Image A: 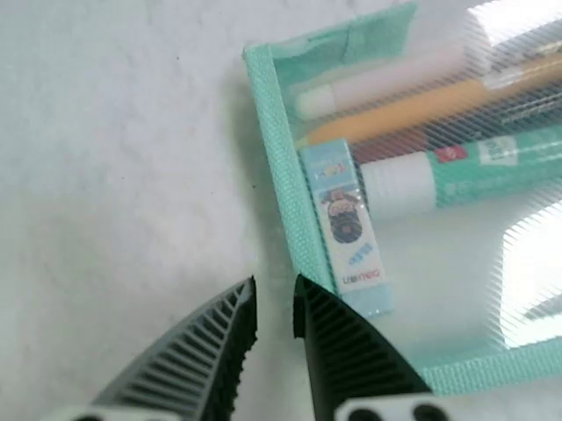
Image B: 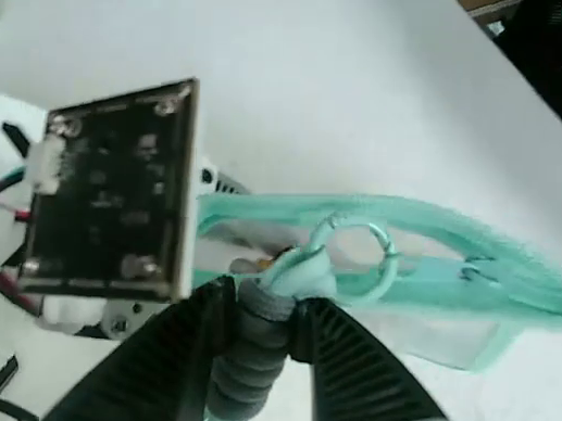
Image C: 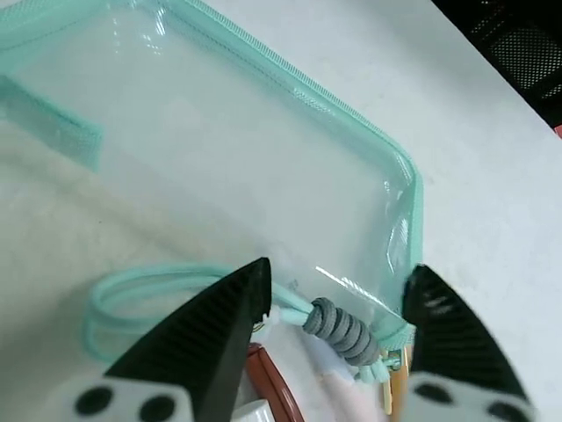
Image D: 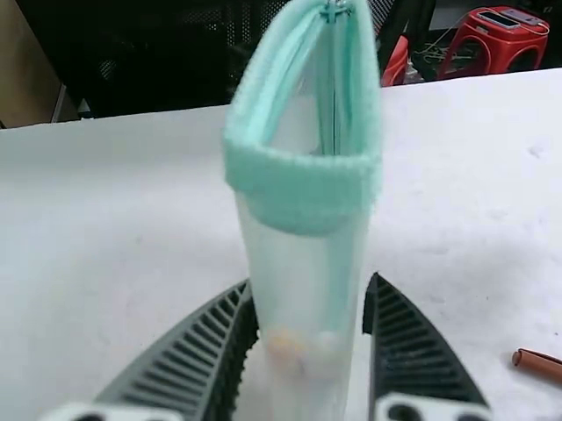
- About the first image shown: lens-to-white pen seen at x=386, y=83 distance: 150 mm.
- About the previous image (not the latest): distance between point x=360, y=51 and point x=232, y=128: 147 mm.
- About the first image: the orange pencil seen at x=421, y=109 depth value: 145 mm.
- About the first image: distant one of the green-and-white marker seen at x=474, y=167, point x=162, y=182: Point x=162, y=182.
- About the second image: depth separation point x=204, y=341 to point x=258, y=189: 296 mm.
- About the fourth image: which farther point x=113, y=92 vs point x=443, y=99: Point x=113, y=92.
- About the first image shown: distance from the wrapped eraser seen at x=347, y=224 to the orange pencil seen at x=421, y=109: 51 mm.
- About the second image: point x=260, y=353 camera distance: 129 mm.
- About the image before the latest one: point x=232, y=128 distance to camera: 218 mm.
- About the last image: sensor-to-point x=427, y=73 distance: 2053 mm.
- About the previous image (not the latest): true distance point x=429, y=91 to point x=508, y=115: 102 mm.
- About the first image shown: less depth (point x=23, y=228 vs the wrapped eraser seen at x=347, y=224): The wrapped eraser seen at x=347, y=224.
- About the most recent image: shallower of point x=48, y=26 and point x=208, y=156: Point x=208, y=156.
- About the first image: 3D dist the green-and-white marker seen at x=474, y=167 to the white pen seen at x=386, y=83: 45 mm.
